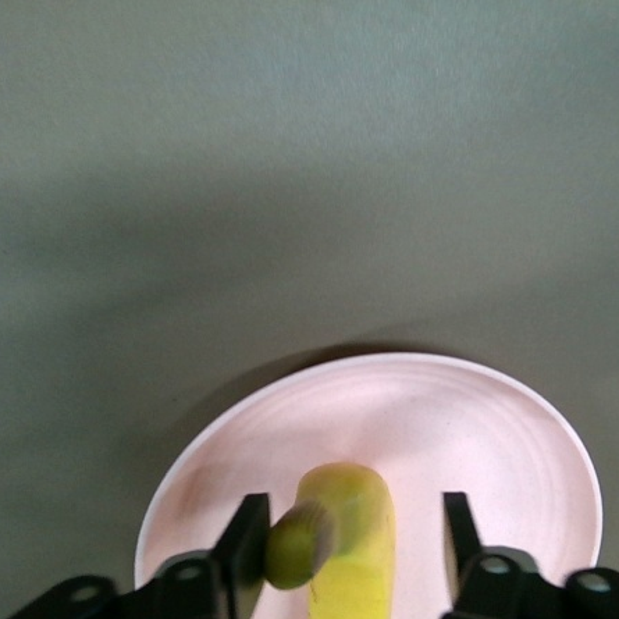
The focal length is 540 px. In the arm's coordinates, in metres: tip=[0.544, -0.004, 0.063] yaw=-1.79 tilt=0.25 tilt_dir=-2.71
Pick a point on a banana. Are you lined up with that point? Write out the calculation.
Banana: at (348, 572)
Going straight down, the gripper lands at: (349, 483)
Offset right in the picture: about -0.003 m
Offset up in the picture: about -0.019 m
Picture right, in the arm's axes = (cos(yaw), sin(yaw)) = (cos(-1.79), sin(-1.79)) = (-0.217, -0.976)
Picture up, in the arm's axes = (-sin(yaw), cos(yaw)) = (0.976, -0.217)
Move = offset right * picture right + offset up * picture up = -0.003 * (-0.217, -0.976) + (-0.019) * (0.976, -0.217) = (-0.018, 0.007) m
Target = tip + move = (0.544, -0.004) + (-0.018, 0.007) = (0.526, 0.003) m
Length of the move = sqrt((-0.018)^2 + 0.007^2) = 0.019 m
Lined up (within 0.02 m)? 0.019 < 0.02, so yes
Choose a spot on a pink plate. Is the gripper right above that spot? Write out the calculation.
Pink plate: at (501, 434)
Going straight down, the gripper lands at: (349, 483)
Offset right in the picture: about 0.067 m
Offset up in the picture: about -0.007 m, ignoring height (the point only appears above the landing spot because of the viewpoint)
Picture right, in the arm's axes = (cos(yaw), sin(yaw)) = (cos(-1.79), sin(-1.79)) = (-0.217, -0.976)
Picture up, in the arm's axes = (-sin(yaw), cos(yaw)) = (0.976, -0.217)
Move = offset right * picture right + offset up * picture up = 0.067 * (-0.217, -0.976) + (-0.007) * (0.976, -0.217) = (-0.021, -0.064) m
Target = tip + move = (0.544, -0.004) + (-0.021, -0.064) = (0.523, -0.068) m
Length of the move = sqrt((-0.021)^2 + (-0.064)^2) = 0.067 m
Lined up (within 0.02 m)? 0.067 >= 0.02, so no
